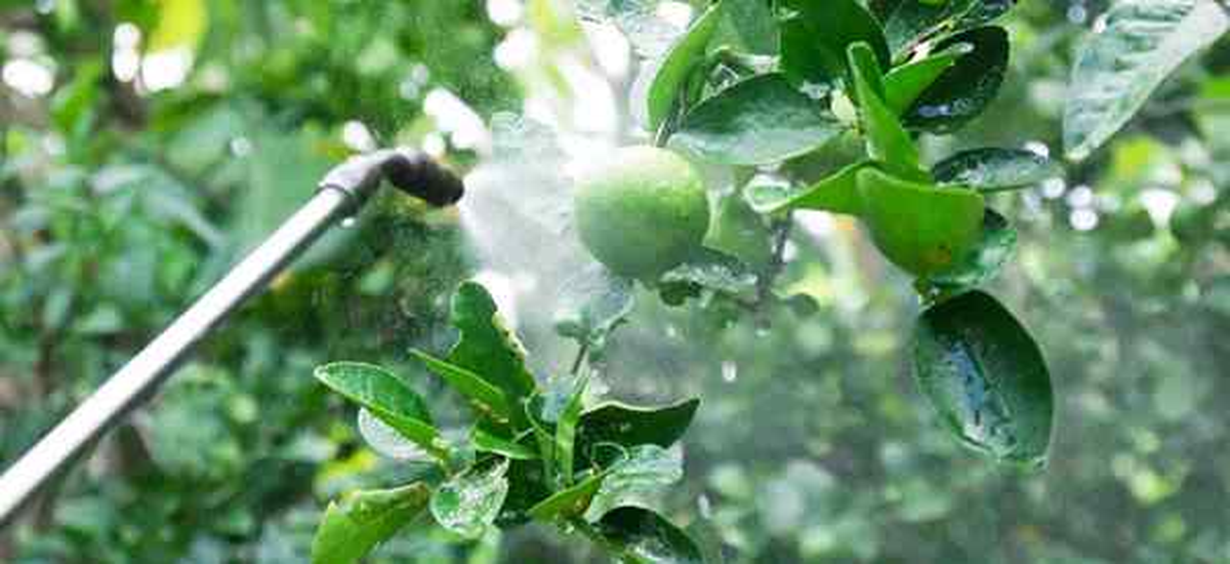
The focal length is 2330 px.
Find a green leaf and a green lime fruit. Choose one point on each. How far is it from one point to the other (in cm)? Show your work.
Green leaf: pixel (755, 124), depth: about 78.6 cm
Green lime fruit: pixel (642, 212), depth: about 79.4 cm
Offset across the image: about 4.8 cm
Depth offset = 79.4 - 78.6 = 0.8 cm
Distance = sqrt(offset across the image^2 + depth offset^2) = sqrt(4.8^2 + 0.8^2) = 4.9 cm
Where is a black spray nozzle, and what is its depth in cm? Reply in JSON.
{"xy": [398, 175], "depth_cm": 99.3}
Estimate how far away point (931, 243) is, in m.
0.746
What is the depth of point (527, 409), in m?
0.802
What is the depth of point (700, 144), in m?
0.793
